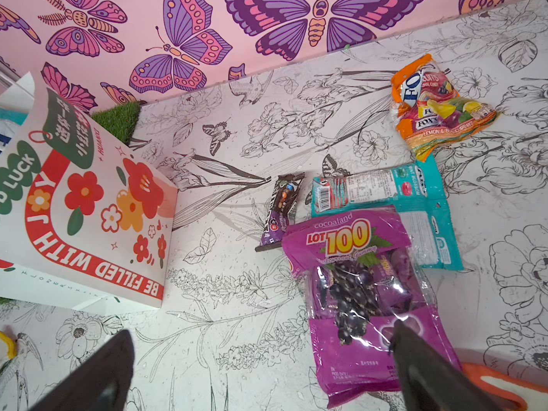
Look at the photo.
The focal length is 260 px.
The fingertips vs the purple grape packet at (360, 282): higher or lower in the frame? lower
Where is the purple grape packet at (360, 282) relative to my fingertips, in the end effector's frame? 91mm to the right, then 90mm down, then 125mm forward
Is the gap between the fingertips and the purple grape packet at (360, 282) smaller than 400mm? yes
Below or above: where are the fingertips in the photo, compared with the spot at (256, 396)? above
